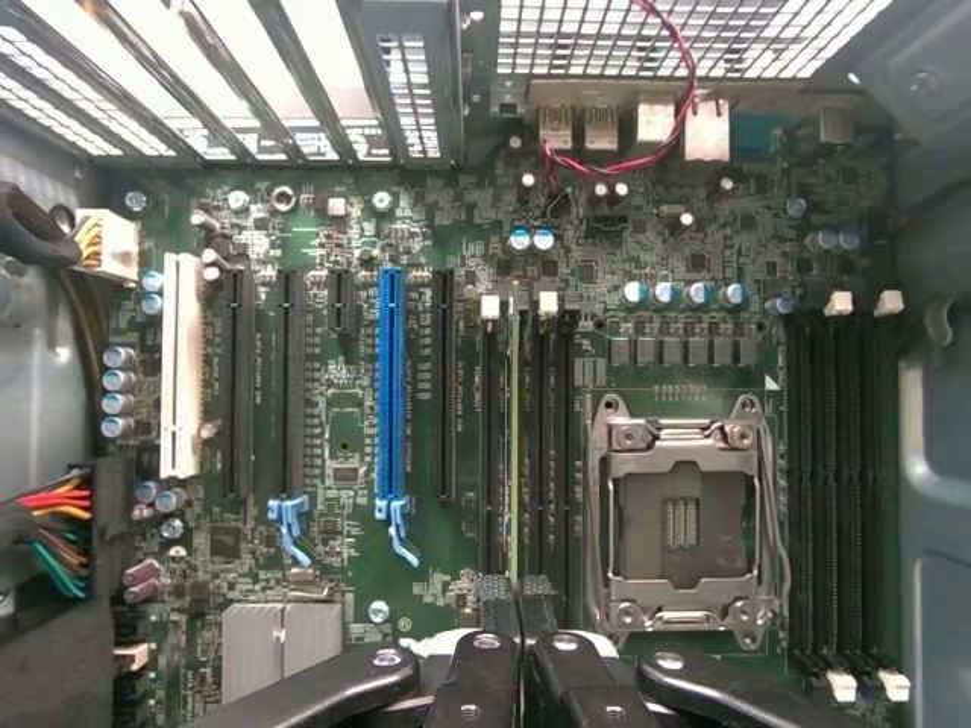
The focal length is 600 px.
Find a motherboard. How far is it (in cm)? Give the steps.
Position in the image: (433, 382)
Endpoints: (103, 426), (892, 426)
Span in pixels = 892 - 103 = 789 px
Physical span ≈ 31.8 cm
Distance from the camera = focal length * physical span / span in pixels = 600 * 31.8 / 789 = 24.2 cm
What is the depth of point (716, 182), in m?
0.243
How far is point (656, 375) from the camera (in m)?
0.244
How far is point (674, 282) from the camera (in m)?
0.246
